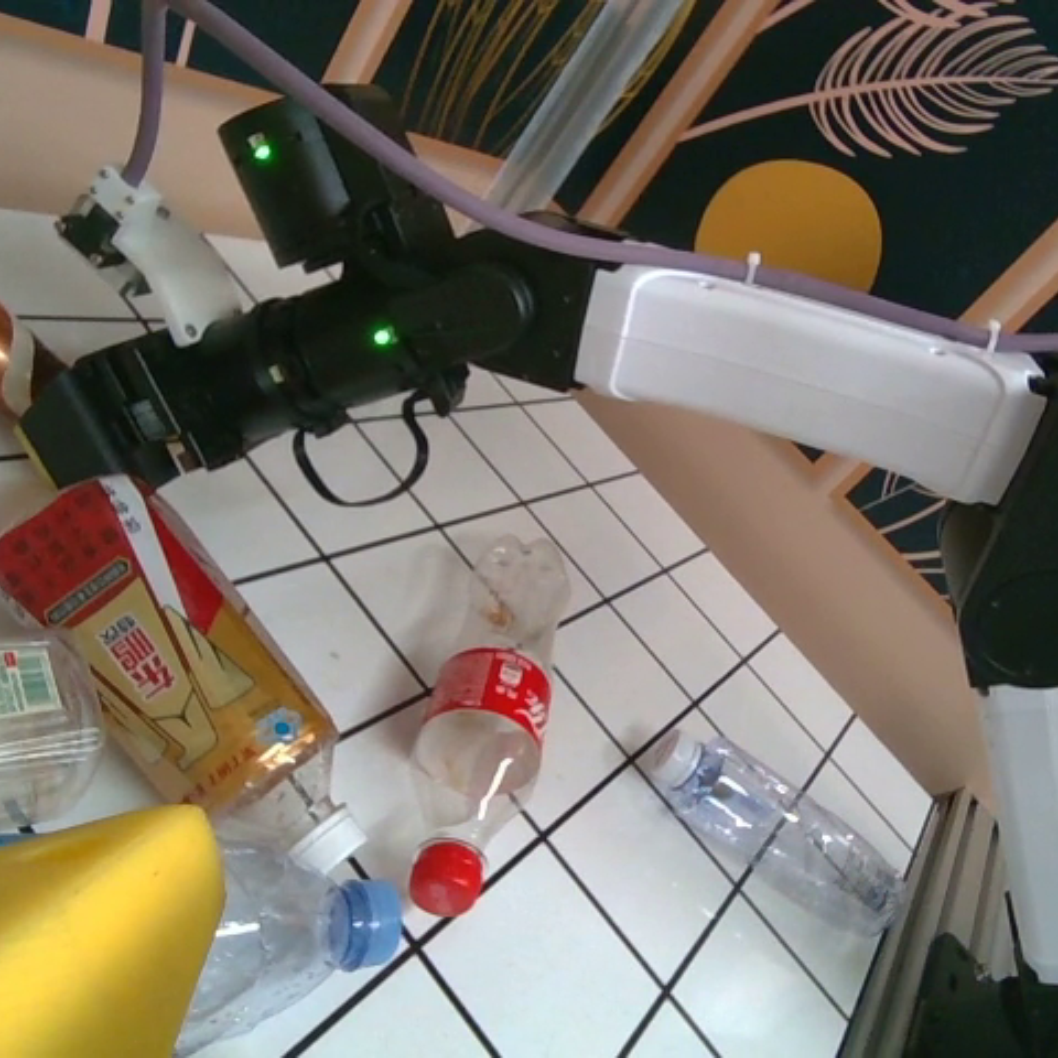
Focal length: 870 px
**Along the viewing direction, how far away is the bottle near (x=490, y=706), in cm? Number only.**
42.0

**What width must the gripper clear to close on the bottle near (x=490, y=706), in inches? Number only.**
2.3

